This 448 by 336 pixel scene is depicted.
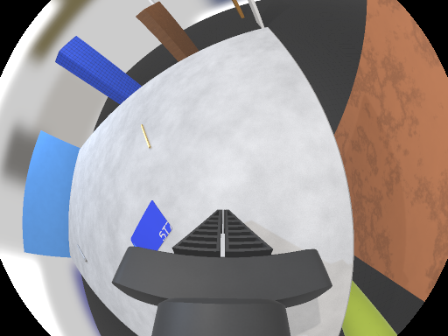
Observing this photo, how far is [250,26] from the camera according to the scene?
1519mm

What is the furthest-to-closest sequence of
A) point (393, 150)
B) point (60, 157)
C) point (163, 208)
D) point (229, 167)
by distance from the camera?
1. point (60, 157)
2. point (393, 150)
3. point (163, 208)
4. point (229, 167)

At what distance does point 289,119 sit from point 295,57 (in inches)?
58.69

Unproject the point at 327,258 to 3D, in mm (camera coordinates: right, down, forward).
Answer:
(87, 76, 89)

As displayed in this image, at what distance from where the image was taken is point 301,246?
103mm

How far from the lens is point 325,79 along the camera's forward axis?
87.0cm

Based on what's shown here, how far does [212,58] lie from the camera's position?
0.231 m

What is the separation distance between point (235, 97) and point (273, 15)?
2.795 meters

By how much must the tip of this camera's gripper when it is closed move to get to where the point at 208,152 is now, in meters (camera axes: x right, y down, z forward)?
(-0.017, -0.055, 0.042)

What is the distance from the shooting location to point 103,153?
32.6 cm

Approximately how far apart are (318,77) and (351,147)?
821 mm

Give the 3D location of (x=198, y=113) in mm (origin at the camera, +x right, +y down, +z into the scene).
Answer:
(-35, -75, 195)

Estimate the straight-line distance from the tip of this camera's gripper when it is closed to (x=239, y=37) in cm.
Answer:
32.2

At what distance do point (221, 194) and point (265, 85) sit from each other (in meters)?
0.140

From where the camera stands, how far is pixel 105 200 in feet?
0.835

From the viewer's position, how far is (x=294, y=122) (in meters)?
0.135

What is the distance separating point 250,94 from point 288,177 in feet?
0.366

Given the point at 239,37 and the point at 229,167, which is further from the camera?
the point at 239,37

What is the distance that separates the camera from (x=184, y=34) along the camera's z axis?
1244 millimetres

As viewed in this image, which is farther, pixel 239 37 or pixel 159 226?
pixel 239 37

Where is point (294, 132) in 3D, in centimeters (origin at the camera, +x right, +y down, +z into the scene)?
(6.9, -3.5, 13.3)

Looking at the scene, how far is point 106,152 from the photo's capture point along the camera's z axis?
31.7 centimetres

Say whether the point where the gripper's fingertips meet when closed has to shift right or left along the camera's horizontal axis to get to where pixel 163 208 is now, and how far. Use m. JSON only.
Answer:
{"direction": "left", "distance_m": 0.076}

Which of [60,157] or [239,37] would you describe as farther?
[60,157]

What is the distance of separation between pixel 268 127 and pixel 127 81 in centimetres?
220.2

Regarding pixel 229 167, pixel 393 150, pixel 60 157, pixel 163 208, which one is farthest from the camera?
pixel 60 157

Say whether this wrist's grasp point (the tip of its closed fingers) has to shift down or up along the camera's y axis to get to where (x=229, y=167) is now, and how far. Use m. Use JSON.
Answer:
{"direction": "up", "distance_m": 0.039}
